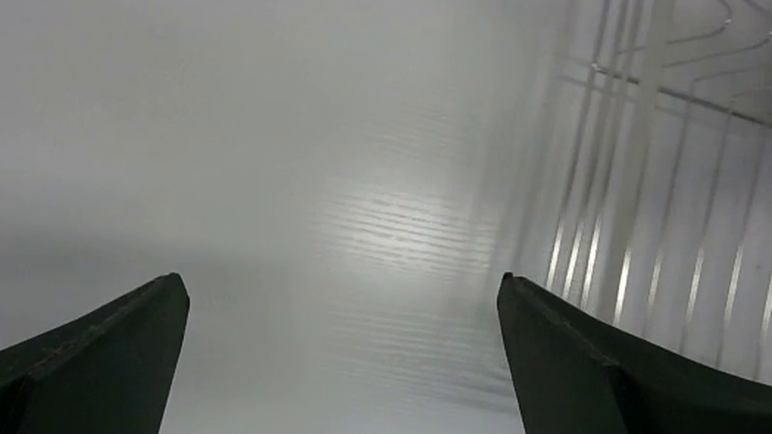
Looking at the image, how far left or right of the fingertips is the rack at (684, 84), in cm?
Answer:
right: 22.7 cm
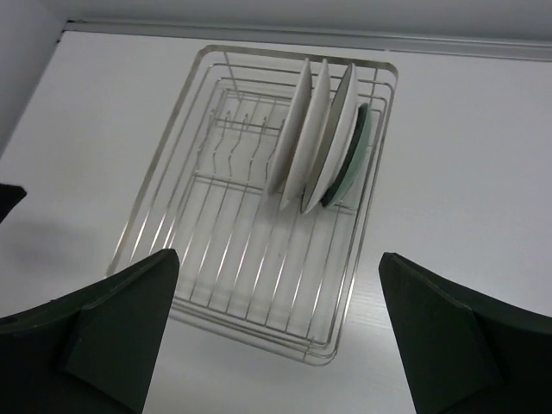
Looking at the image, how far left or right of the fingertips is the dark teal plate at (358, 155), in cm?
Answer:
right: 9.5 cm
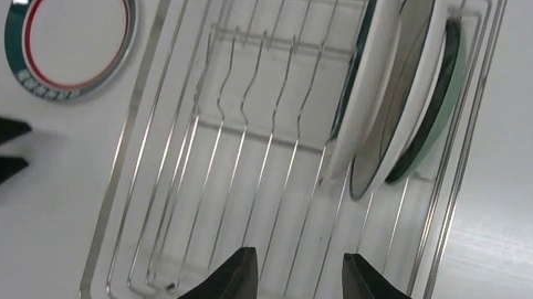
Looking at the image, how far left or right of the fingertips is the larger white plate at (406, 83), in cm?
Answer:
right: 6.9 cm
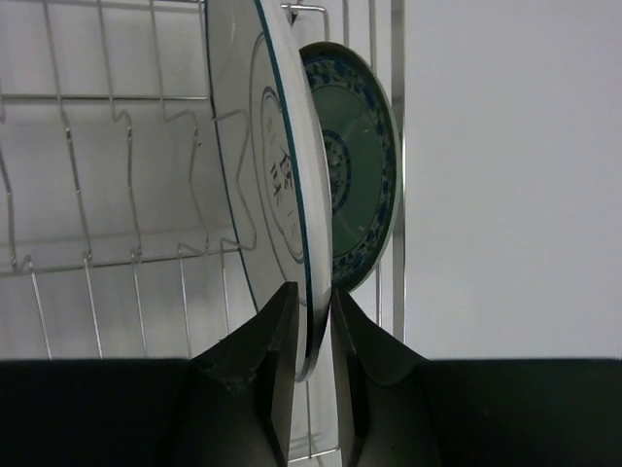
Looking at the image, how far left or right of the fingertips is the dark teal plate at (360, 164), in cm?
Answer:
right: 2.4 cm
